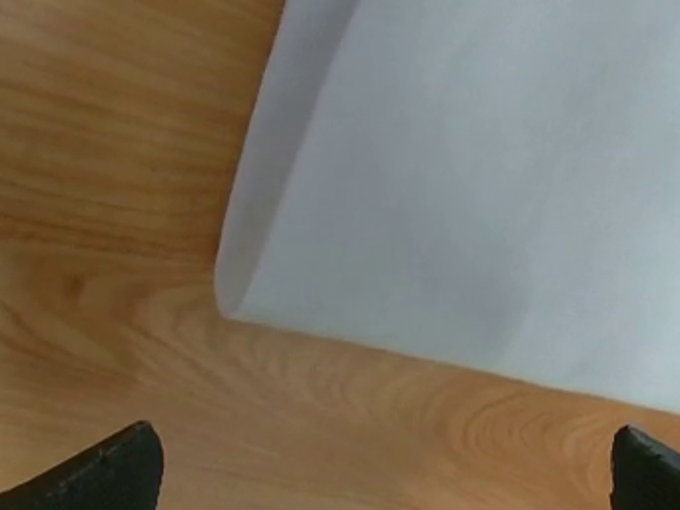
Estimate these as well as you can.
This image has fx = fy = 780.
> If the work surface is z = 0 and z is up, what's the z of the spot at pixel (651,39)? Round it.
About 0 inches
